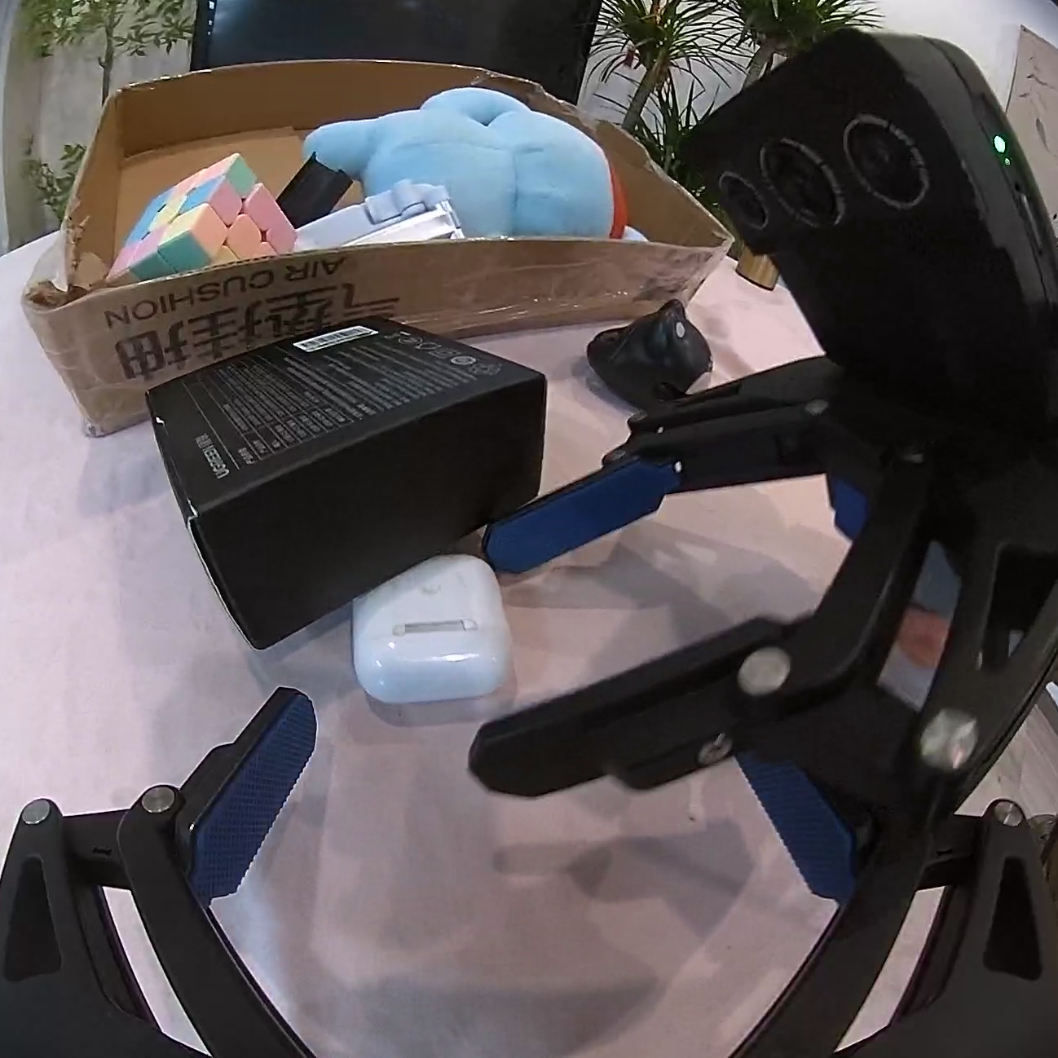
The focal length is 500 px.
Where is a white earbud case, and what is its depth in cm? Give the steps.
Pixel: (432, 639)
Edge pixels: (351, 641), (506, 620)
Span in the image = √((506 − 351)² + (641 − 620)²) = 156 px
True span ≈ 4.1 cm
Depth = focal length × true span / span in the image = 500 × 4.1 / 156 = 13.1 cm
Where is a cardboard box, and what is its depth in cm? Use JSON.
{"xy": [392, 299], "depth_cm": 18.3}
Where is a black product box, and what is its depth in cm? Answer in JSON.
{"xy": [348, 454], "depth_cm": 10.1}
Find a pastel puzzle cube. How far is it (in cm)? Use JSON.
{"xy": [204, 218], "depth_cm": 12.1}
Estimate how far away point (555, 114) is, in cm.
38.3
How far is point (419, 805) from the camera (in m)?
0.109
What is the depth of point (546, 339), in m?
0.271
